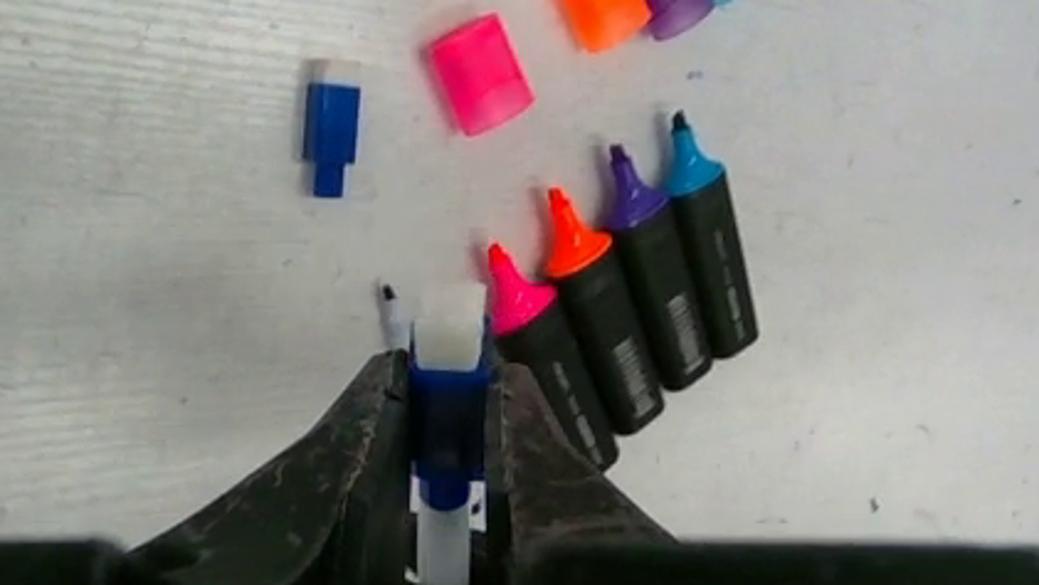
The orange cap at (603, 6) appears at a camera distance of 31.7 centimeters.
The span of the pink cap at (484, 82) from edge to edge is 2.5 centimeters.
